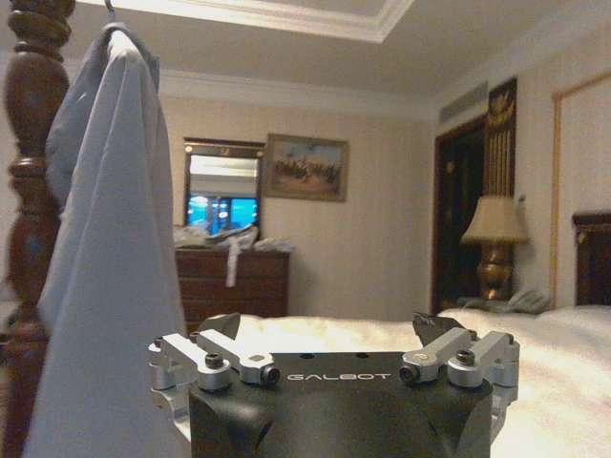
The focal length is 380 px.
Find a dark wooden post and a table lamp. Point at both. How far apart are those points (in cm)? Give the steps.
Dark wooden post: pixel (36, 80), depth ≈ 53.3 cm
Table lamp: pixel (495, 228), depth ≈ 254.6 cm
Offset across the image ≈ 167.1 cm
Depth offset = 254.6 − 53.3 = 201.3 cm
Distance = √(offset across the image² + depth offset²) = √(167.1² + 201.3²) = 261.6 cm
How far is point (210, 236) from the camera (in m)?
3.195
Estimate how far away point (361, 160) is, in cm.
387.8
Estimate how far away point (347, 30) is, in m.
2.807
